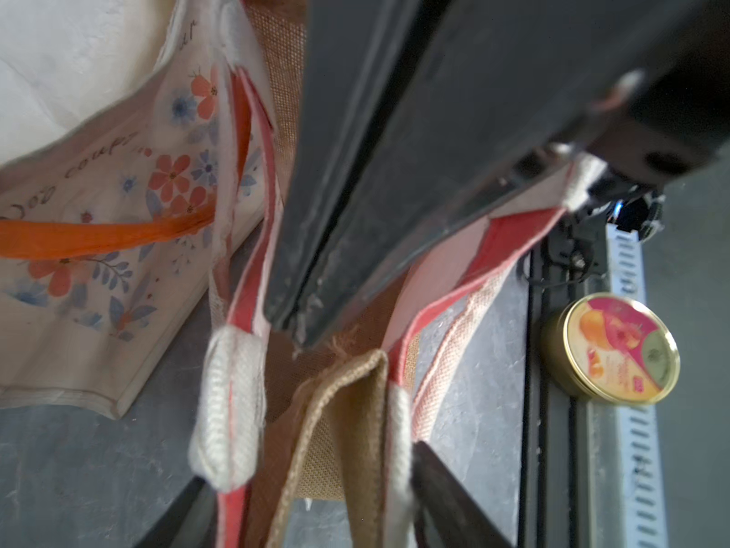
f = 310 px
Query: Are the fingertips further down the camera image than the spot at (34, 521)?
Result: no
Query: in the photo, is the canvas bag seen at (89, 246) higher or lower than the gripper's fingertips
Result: higher
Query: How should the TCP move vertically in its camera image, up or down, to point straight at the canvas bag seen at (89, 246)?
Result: up
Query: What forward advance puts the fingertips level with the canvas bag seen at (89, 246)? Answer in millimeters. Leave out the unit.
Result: 81
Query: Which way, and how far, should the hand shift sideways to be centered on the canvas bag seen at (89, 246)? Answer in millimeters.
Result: left 119
